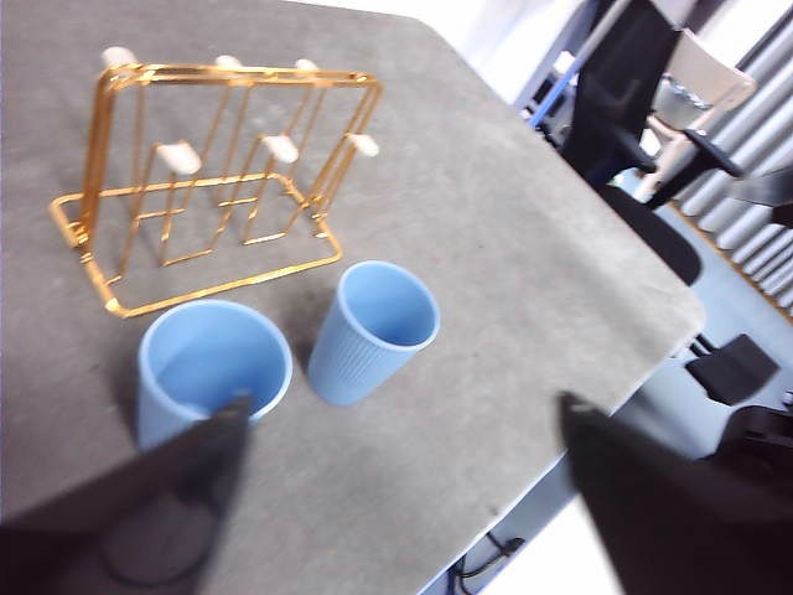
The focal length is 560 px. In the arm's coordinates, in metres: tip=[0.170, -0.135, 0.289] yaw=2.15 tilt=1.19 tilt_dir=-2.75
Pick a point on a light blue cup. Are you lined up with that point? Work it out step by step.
Light blue cup: pixel (384, 319)
Where the gripper would land if lowered straight down: below the picture
Gap right in the picture ≈ 0.082 m
Gap up in the picture ≈ 0.244 m
Picture right, in the arm's axes = (cos(yaw), sin(yaw)) = (cos(2.15), sin(2.15)) = (-0.547, 0.837)
Picture up, in the arm's axes = (-sin(yaw), cos(yaw)) = (-0.837, -0.547)
Move = gap right × picture right + gap up × picture up = 0.082 × (-0.547, 0.837) + 0.244 × (-0.837, -0.547) = (-0.249, -0.065) m
Goal = tip + move = (0.170, -0.135) + (-0.249, -0.065) = (-0.079, -0.200) m
Distance to move = √((-0.249)² + (-0.065)²) = 0.257 m
Lined up (within 0.02 m)? 0.257 ≥ 0.02, so no
